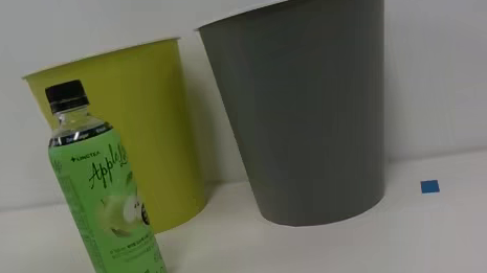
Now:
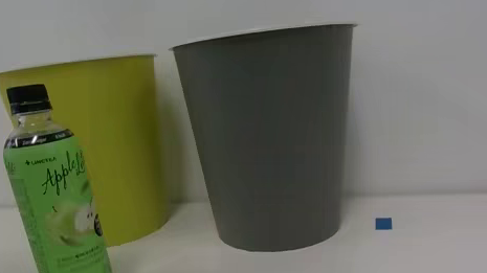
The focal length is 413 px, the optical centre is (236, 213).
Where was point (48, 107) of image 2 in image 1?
[86, 102]
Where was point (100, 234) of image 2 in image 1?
[147, 223]
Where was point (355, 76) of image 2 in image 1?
[388, 35]
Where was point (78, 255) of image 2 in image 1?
[129, 245]
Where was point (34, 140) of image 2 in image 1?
[76, 137]
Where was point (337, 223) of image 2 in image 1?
[381, 190]
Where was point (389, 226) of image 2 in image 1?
[435, 188]
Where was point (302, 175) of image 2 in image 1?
[342, 144]
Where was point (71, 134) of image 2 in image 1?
[111, 127]
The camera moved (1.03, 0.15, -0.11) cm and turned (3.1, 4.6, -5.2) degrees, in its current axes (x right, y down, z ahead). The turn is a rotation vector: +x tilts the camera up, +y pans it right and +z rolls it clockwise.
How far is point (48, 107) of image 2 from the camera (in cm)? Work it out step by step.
In image 1: (86, 102)
Lens distortion: small
Corrected for the turn = (86, 102) rotated by (-3.1, -4.6, 5.2) degrees = (60, 108)
Parallax in x = 60 - 48 = 12 px
Pixels from centre = 60 - 236 = -176 px
Depth = (focal length * move right - pixels from centre * move ahead) / parallax = (413 * 1.03 - (-176) * (-0.11)) / 12 = (425.39 - 19.36) / 12 = 406.03 / 12 = 33.8 cm
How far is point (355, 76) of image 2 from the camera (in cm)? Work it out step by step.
In image 1: (388, 35)
Lens distortion: small
Corrected for the turn = (388, 35) rotated by (-3.1, -4.6, 5.2) degrees = (362, 77)
Parallax in x = 362 - 355 = 7 px, too small to triangulate
Estimated depth ~ 54.6 cm
